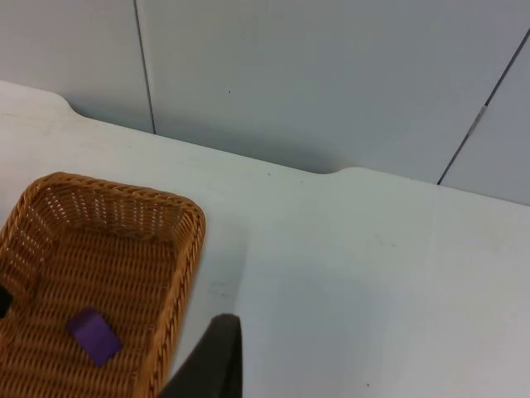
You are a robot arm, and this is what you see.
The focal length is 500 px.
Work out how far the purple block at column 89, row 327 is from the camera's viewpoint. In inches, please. Depth: 19.2 in.
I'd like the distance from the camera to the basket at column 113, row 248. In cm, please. That's 57.7 cm.
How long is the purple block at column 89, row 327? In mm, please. 56 mm end to end.
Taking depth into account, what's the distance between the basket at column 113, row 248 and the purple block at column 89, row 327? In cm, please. Somewhere around 11.3 cm.
